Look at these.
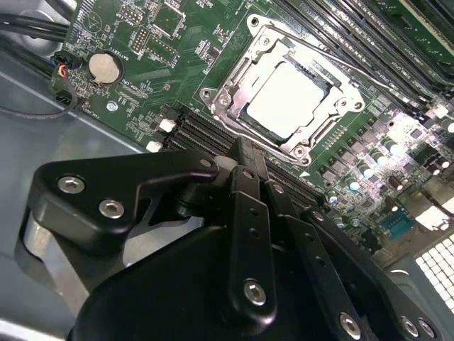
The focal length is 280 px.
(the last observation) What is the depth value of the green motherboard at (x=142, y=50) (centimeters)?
18.8 cm
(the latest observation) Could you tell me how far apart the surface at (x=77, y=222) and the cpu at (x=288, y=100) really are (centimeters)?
16.3 cm
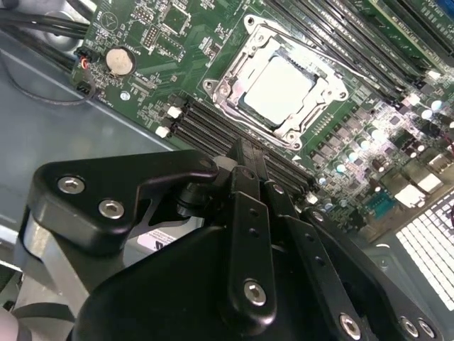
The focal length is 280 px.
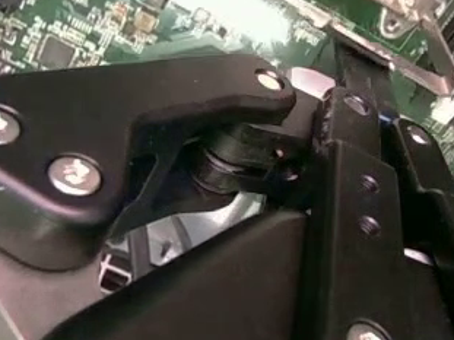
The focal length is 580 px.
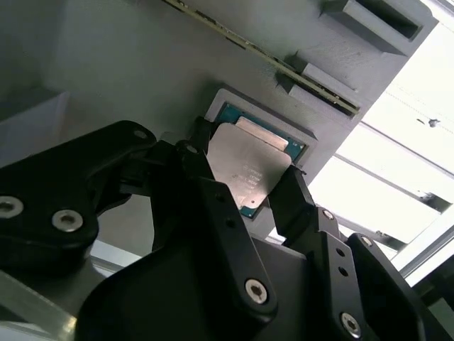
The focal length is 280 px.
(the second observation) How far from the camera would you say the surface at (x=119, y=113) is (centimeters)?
24.4 cm
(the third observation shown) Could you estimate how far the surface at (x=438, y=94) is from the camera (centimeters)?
19.8 cm
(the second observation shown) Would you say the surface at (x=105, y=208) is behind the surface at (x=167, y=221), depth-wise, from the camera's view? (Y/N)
N
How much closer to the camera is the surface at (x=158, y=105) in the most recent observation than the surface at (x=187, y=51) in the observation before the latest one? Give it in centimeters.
7.2 cm
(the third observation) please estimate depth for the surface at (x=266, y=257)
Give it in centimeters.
8.0 cm
